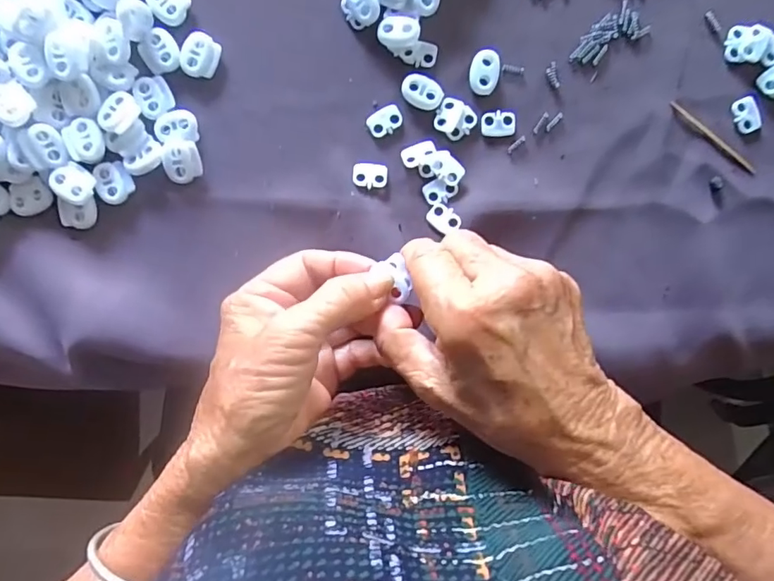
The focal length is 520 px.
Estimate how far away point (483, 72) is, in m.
0.274
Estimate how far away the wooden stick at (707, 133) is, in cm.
28.4
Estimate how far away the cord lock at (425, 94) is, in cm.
27.8
